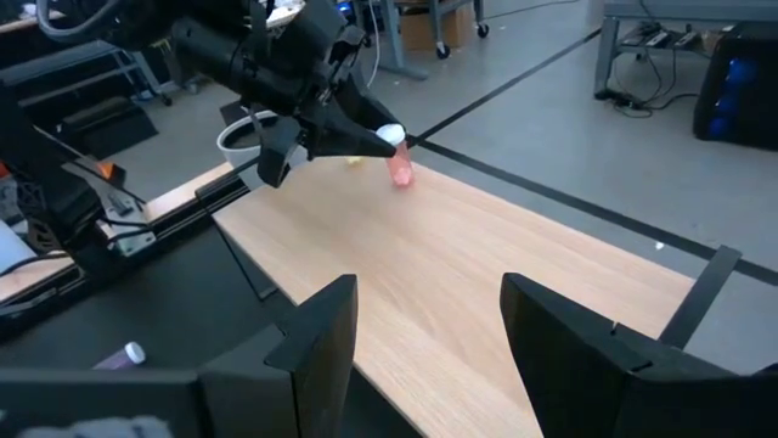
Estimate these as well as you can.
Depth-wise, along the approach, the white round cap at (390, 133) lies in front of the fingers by 28.3 cm.
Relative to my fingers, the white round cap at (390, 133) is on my left.
